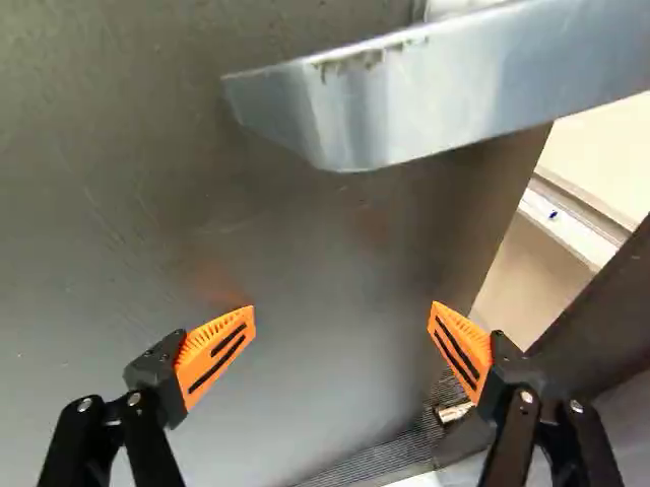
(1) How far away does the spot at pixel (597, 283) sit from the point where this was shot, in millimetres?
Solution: approx. 165 mm
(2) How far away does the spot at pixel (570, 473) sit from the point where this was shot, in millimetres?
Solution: approx. 83 mm
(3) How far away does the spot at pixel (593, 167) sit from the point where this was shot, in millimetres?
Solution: approx. 435 mm
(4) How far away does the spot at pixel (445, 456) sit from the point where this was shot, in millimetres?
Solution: approx. 611 mm
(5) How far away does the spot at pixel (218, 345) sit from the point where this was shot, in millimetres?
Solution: approx. 147 mm
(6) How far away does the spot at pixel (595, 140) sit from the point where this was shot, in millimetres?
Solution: approx. 420 mm
